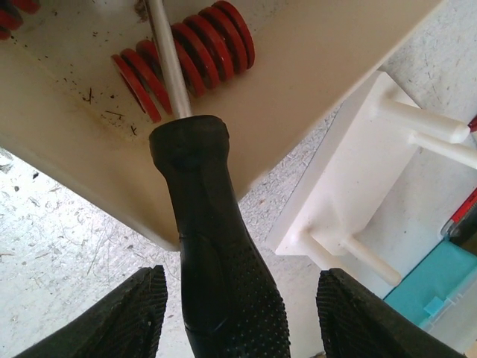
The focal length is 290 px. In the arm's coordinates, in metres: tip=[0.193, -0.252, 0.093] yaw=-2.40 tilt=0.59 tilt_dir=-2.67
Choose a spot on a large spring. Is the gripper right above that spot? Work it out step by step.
Large spring: pixel (214, 44)
Going straight down, the gripper lands at: (245, 284)
Error right in the picture ≈ 0.024 m (measured in the arm's xy plane; from this camera angle, the point appears left of the landing spot)
Error up in the picture ≈ 0.063 m
Picture right, in the arm's axes = (cos(yaw), sin(yaw)) = (cos(-2.40), sin(-2.40)) = (-0.737, -0.675)
Picture up, in the arm's axes = (-sin(yaw), cos(yaw)) = (0.675, -0.737)
Move = error right * picture right + error up * picture up = 0.024 * (-0.737, -0.675) + 0.063 * (0.675, -0.737) = (0.025, -0.063) m
New position = tip + move = (0.193, -0.252) + (0.025, -0.063) = (0.218, -0.315) m
Distance to move = sqrt(0.025^2 + (-0.063)^2) = 0.068 m
Lined up (within 0.02 m)? 0.068 >= 0.02, so no
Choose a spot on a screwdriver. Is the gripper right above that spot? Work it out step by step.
Screwdriver: pixel (234, 313)
Going straight down, the gripper lands at: (245, 284)
Error right in the picture ≈ -0.011 m
Error up in the picture ≈ 0.013 m (measured in the arm's xy plane; from this camera angle, the point appears below the landing spot)
Picture right, in the arm's axes = (cos(yaw), sin(yaw)) = (cos(-2.40), sin(-2.40)) = (-0.737, -0.675)
Picture up, in the arm's axes = (-sin(yaw), cos(yaw)) = (0.675, -0.737)
Move = error right * picture right + error up * picture up = -0.011 * (-0.737, -0.675) + 0.013 * (0.675, -0.737) = (0.017, -0.002) m
New position = tip + move = (0.193, -0.252) + (0.017, -0.002) = (0.210, -0.254) m
Distance to move = sqrt(0.017^2 + (-0.002)^2) = 0.017 m
Lined up (within 0.02 m)? 0.017 < 0.02, so yes
